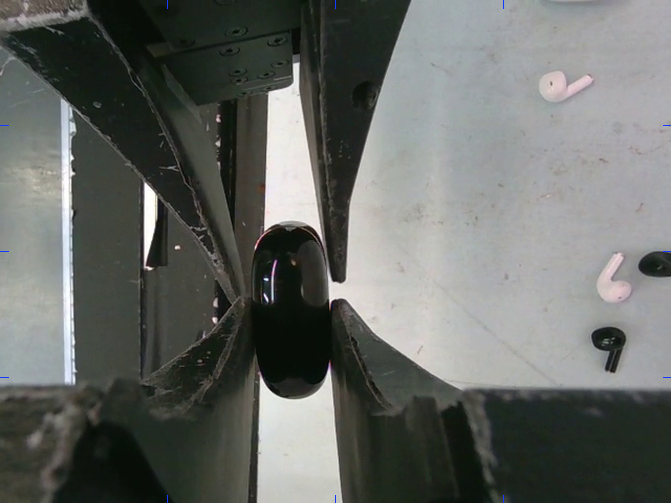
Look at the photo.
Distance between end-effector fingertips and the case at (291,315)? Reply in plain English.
The case at (291,315) is 0.9in away.

